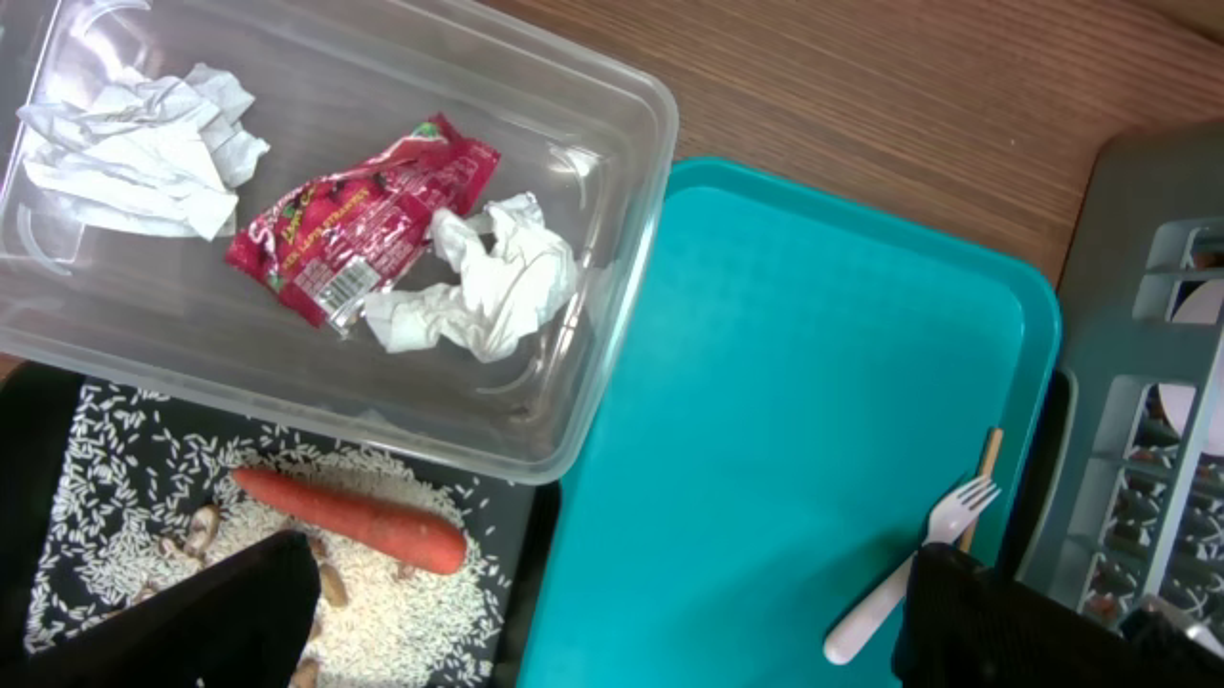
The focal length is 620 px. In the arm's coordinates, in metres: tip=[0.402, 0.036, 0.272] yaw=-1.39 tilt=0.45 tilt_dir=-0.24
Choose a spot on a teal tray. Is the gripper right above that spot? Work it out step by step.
Teal tray: at (844, 337)
Where the gripper would land: (522, 378)
Gap right in the image: about 0.206 m
Gap up in the image: about 0.026 m
Image right, in the arm's axes = (cos(yaw), sin(yaw)) = (cos(-1.39), sin(-1.39)) = (0.180, -0.984)
Image up, in the arm's axes = (-sin(yaw), cos(yaw)) = (0.984, 0.180)
Move = gap right * image right + gap up * image up = 0.206 * (0.180, -0.984) + 0.026 * (0.984, 0.180) = (0.063, -0.198) m
Target = tip + move = (0.402, 0.036) + (0.063, -0.198) = (0.465, -0.162) m
Length of the move = sqrt(0.063^2 + (-0.198)^2) = 0.208 m
Lined up (within 0.02 m)? 0.208 >= 0.02, so no
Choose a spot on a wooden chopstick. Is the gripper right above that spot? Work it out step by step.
Wooden chopstick: at (997, 430)
Where the gripper would land: (522, 378)
Gap right in the image: about 0.321 m
Gap up in the image: about -0.037 m
Image right, in the arm's axes = (cos(yaw), sin(yaw)) = (cos(-1.39), sin(-1.39)) = (0.180, -0.984)
Image up, in the arm's axes = (-sin(yaw), cos(yaw)) = (0.984, 0.180)
Move = gap right * image right + gap up * image up = 0.321 * (0.180, -0.984) + (-0.037) * (0.984, 0.180) = (0.021, -0.323) m
Target = tip + move = (0.402, 0.036) + (0.021, -0.323) = (0.423, -0.287) m
Length of the move = sqrt(0.021^2 + (-0.323)^2) = 0.324 m
Lined up (within 0.02 m)? 0.324 >= 0.02, so no
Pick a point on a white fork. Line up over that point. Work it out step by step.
White fork: at (959, 509)
Where the gripper would land: (522, 378)
Gap right in the image: about 0.294 m
Gap up in the image: about -0.090 m
Image right, in the arm's axes = (cos(yaw), sin(yaw)) = (cos(-1.39), sin(-1.39)) = (0.180, -0.984)
Image up, in the arm's axes = (-sin(yaw), cos(yaw)) = (0.984, 0.180)
Move = gap right * image right + gap up * image up = 0.294 * (0.180, -0.984) + (-0.090) * (0.984, 0.180) = (-0.036, -0.305) m
Target = tip + move = (0.402, 0.036) + (-0.036, -0.305) = (0.366, -0.269) m
Length of the move = sqrt((-0.036)^2 + (-0.305)^2) = 0.307 m
Lined up before moving (within 0.02 m)? 0.307 >= 0.02, so no
